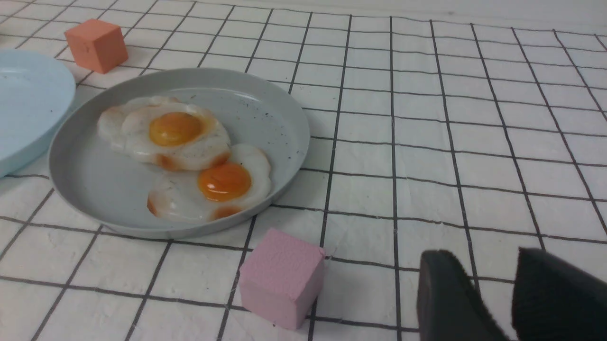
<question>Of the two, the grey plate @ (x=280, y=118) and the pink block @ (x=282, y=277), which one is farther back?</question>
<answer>grey plate</answer>
